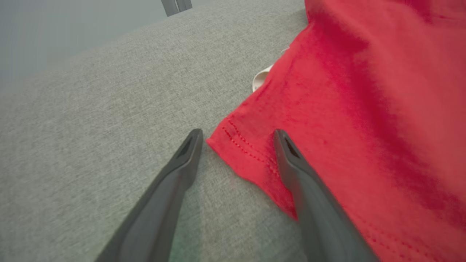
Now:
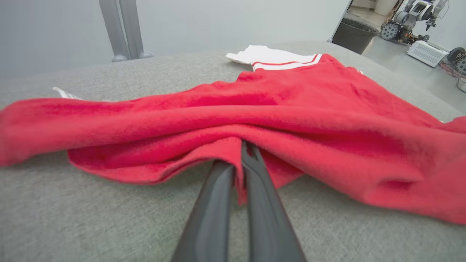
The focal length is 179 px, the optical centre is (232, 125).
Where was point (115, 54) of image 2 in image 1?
[166, 15]
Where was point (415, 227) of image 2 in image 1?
out of view
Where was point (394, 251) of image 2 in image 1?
out of view
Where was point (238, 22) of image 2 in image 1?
out of view
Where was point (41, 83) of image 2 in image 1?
[130, 34]
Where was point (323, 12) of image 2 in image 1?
out of view
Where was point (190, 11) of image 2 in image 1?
out of view
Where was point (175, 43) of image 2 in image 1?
out of view
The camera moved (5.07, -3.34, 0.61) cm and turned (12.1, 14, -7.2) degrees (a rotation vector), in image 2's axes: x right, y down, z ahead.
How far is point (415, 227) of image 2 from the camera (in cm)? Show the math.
In image 1: out of view, so can't triangulate
Estimated depth ≈ 13.0 cm
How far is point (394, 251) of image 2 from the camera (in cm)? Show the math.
In image 1: out of view, so can't triangulate
Estimated depth ≈ 11.4 cm
